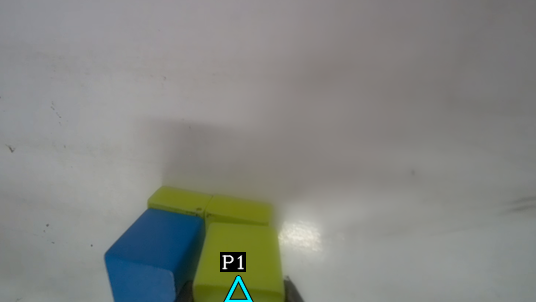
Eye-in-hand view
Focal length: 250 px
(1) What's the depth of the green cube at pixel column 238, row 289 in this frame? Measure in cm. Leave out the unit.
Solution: 8
